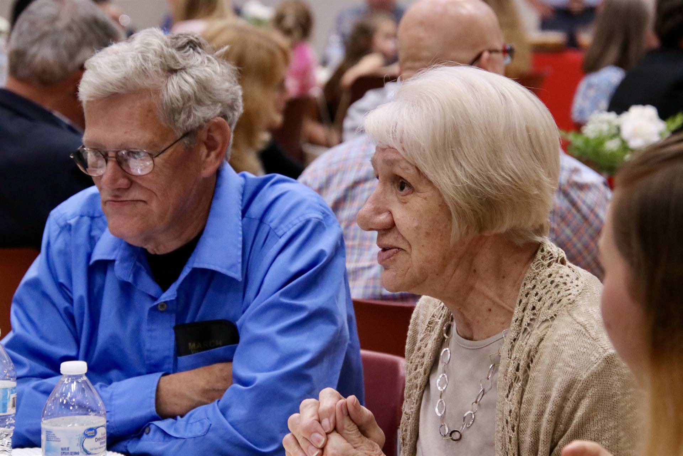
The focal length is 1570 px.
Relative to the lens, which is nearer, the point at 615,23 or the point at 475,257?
the point at 475,257

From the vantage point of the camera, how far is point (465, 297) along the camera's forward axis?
345 cm

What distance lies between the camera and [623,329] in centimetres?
209

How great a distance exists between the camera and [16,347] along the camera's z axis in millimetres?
4062

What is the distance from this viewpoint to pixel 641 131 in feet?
22.8

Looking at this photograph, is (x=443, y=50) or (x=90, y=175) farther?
(x=443, y=50)

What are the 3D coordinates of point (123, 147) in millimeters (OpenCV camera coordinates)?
(-563, -207, 4039)

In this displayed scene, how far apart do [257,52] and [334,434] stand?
506 cm

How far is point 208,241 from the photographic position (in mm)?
4129

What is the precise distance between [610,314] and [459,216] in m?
1.13

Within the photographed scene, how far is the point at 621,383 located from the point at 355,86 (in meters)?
9.95

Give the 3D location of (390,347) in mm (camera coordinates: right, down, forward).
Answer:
(151, 365, 4809)

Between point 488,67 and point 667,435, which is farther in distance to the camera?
point 488,67

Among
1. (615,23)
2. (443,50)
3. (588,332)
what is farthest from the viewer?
(615,23)

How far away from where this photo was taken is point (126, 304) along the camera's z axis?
13.7 feet

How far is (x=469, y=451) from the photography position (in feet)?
11.1

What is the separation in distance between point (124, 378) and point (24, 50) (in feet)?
8.77

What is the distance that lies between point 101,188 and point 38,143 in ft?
6.29

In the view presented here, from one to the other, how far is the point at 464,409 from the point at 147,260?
120 cm

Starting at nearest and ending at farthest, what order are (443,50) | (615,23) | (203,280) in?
(203,280), (443,50), (615,23)

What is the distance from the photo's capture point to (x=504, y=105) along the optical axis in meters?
3.22

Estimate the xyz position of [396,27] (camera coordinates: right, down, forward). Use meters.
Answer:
(0.60, -2.20, 17.20)

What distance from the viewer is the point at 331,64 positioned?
1889 centimetres
